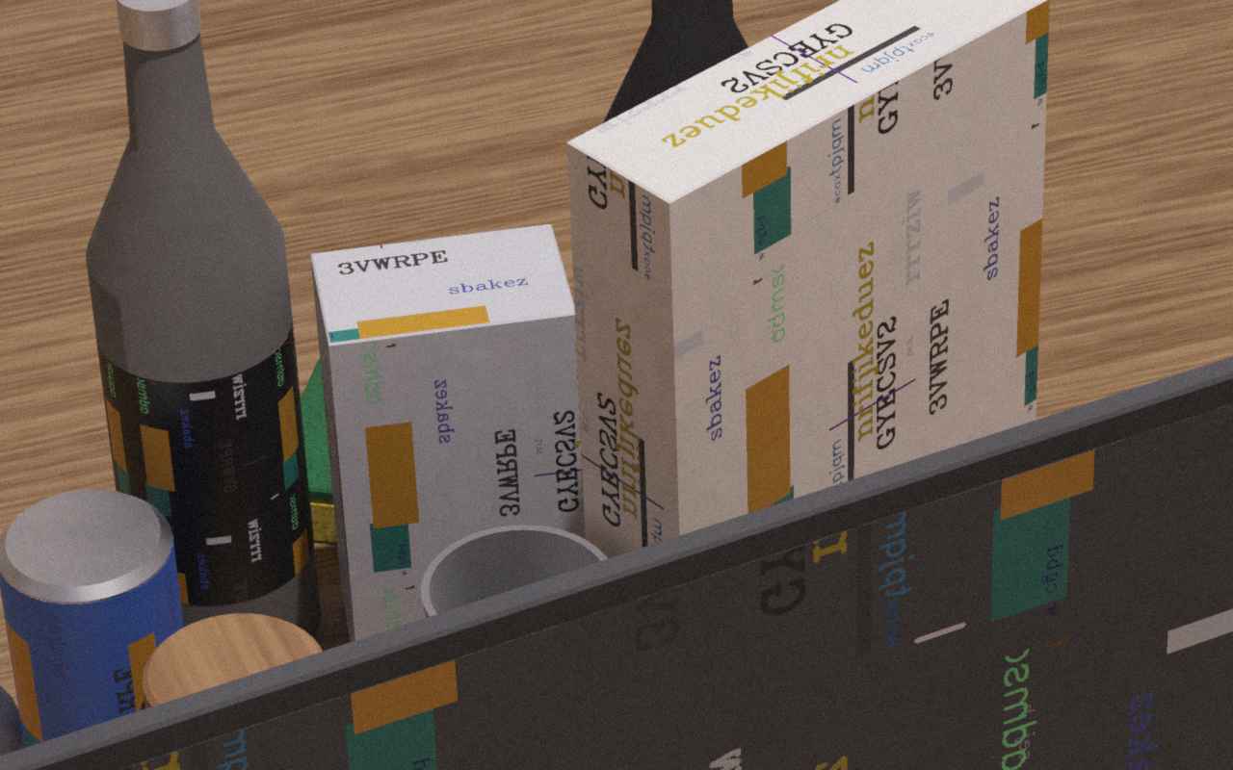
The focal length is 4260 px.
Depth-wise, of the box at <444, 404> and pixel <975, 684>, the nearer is pixel <975, 684>.
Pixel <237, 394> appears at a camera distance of 1.62 metres.
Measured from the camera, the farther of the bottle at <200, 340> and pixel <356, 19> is pixel <356, 19>.
